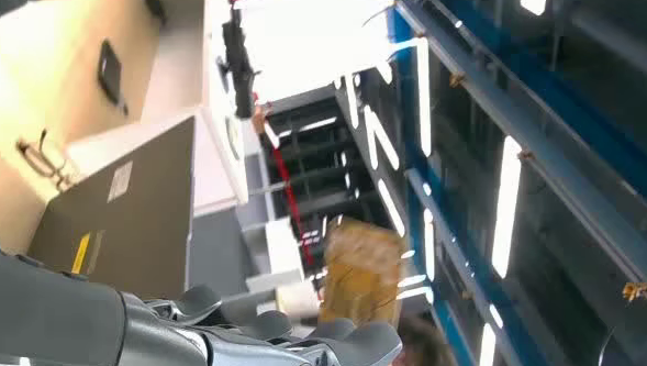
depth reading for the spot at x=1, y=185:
54.0 centimeters
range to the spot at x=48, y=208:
60.8 centimeters
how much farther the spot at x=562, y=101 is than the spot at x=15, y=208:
251.9 centimeters
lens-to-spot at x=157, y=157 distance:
55.2 centimeters
